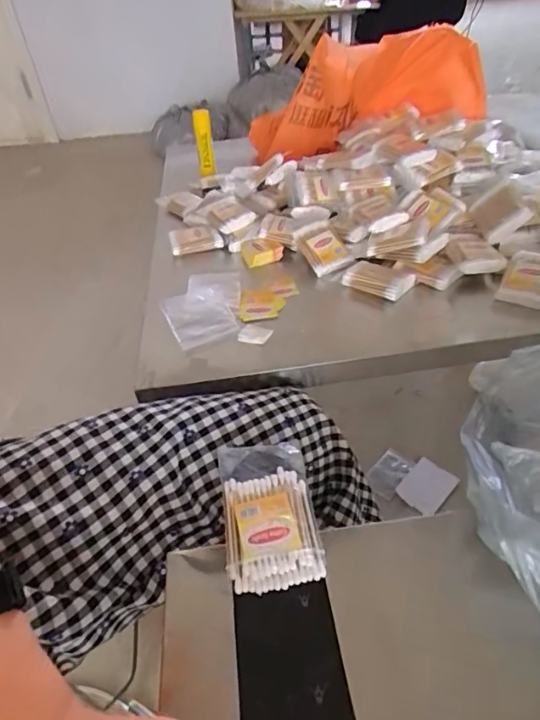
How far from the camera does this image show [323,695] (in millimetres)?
261

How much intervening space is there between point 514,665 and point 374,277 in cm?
57.8

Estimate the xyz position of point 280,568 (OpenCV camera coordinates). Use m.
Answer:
(0.007, 0.134, 0.305)

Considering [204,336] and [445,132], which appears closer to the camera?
[204,336]

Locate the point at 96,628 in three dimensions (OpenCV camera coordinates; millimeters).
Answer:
(-121, 187, 331)

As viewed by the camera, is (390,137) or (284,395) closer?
(284,395)

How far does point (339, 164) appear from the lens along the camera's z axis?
0.685 meters

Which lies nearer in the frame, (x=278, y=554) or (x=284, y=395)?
(x=278, y=554)

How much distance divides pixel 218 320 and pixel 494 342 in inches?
11.78

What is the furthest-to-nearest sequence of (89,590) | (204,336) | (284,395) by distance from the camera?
(204,336)
(284,395)
(89,590)

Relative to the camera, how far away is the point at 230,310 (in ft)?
1.844

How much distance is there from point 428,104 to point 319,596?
0.737 m

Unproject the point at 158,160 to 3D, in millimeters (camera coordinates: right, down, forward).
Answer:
(-630, -1128, 2678)

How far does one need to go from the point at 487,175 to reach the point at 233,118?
1.955m

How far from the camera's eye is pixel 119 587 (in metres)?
0.343

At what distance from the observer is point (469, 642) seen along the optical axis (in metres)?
0.693

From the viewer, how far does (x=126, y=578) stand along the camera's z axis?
357 millimetres

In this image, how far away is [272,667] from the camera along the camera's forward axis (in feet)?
0.891

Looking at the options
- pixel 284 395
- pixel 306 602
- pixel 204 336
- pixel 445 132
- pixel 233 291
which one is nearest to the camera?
pixel 306 602

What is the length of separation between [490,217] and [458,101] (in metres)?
0.304

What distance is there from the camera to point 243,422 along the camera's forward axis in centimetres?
41.5

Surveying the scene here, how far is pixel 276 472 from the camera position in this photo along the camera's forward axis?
357 mm

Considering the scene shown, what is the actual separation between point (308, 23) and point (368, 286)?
2.221 meters
